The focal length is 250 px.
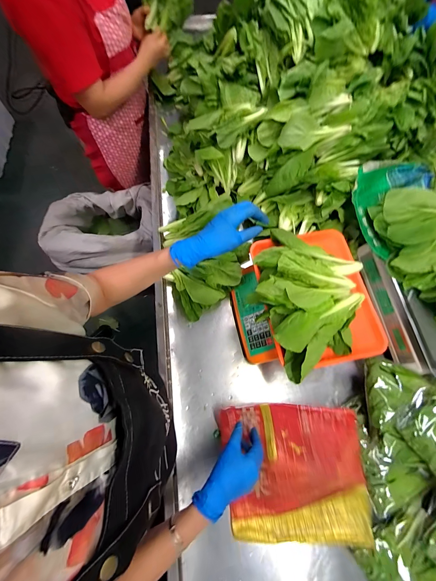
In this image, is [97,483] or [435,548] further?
[435,548]

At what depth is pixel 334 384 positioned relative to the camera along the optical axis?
61.8cm

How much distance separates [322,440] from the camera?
519 mm

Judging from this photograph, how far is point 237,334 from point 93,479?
458 mm

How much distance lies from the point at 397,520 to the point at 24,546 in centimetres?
63.8

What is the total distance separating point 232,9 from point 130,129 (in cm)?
48.3

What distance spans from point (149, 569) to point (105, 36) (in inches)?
46.62

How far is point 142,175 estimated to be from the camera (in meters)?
1.104

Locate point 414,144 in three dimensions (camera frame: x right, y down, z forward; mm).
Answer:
(526, -393, 677)

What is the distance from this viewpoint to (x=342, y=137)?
0.600 m

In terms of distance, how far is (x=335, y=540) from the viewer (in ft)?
1.587

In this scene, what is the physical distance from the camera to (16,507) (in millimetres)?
171

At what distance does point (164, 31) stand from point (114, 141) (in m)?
0.370

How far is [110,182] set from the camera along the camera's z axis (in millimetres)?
1114

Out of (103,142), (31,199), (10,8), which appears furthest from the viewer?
(31,199)

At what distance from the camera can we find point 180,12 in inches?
30.72

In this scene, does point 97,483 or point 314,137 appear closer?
point 97,483

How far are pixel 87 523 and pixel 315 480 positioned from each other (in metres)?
0.451

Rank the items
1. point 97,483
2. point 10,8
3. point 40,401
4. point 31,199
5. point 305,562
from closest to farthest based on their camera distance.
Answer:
1. point 40,401
2. point 97,483
3. point 305,562
4. point 10,8
5. point 31,199

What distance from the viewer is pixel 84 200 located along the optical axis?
109.0 cm

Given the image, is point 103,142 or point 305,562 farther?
point 103,142

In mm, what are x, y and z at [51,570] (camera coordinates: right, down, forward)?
(-121, 203, 183)

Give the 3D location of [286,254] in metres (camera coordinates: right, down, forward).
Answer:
(0.134, -0.071, 0.495)
